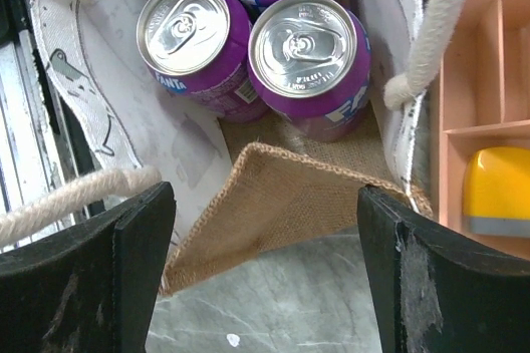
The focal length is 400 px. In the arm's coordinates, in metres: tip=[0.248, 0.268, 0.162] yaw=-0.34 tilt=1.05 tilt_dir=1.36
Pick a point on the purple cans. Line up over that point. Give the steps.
Purple cans: pixel (303, 55)
Going straight down, the gripper lands at: (321, 195)
Error right in the picture ~ 0.006 m (measured parallel to the ground, though from here the point appears left of the landing spot)
Error up in the picture ~ 0.066 m
Picture right, in the arm's axes = (cos(yaw), sin(yaw)) = (cos(-0.34), sin(-0.34)) = (0.943, -0.333)
Picture up, in the arm's axes = (-sin(yaw), cos(yaw)) = (0.333, 0.943)
Move = error right * picture right + error up * picture up = 0.006 * (0.943, -0.333) + 0.066 * (0.333, 0.943) = (0.028, 0.060) m
Goal = tip + move = (0.248, 0.268) + (0.028, 0.060) = (0.276, 0.328) m
Length of the move = sqrt(0.028**2 + 0.060**2) = 0.066 m
Lined up already (within 0.02 m)? 0.066 >= 0.02, so no
